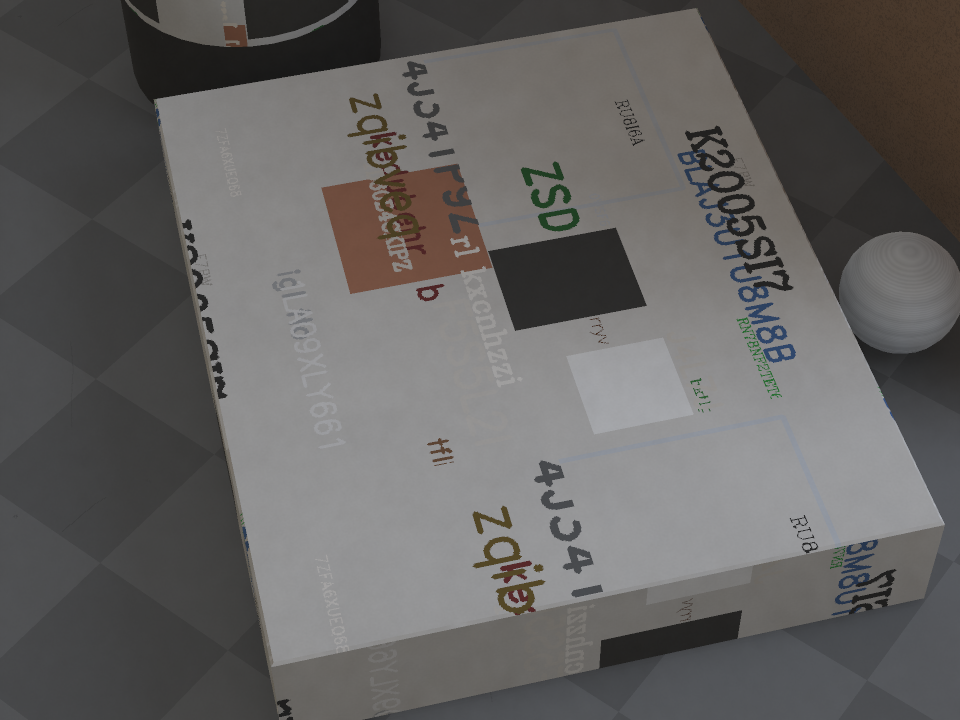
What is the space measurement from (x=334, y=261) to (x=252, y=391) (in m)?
0.054

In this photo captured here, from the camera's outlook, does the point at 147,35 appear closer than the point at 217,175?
No

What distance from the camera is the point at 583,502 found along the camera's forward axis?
549mm

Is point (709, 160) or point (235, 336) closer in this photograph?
point (235, 336)

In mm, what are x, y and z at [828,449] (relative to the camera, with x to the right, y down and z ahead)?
(96, 25, 560)

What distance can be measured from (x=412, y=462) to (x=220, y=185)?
0.405 ft

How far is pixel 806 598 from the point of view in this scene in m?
0.556

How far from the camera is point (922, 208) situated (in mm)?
671

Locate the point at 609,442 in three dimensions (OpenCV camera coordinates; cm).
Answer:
(3.6, 2.3, 56.3)

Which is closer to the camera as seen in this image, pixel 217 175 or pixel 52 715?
pixel 52 715

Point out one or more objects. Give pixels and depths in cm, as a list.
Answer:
- ball [900, 292]: 60.4 cm

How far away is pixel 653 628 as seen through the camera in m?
0.549

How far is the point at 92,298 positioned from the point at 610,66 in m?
0.182

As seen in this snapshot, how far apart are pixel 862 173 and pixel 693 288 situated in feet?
0.370

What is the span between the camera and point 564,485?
1.815 ft

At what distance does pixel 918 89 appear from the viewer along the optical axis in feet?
2.134

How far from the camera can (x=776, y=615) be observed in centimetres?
55.9

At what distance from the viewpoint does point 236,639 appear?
22.27 inches
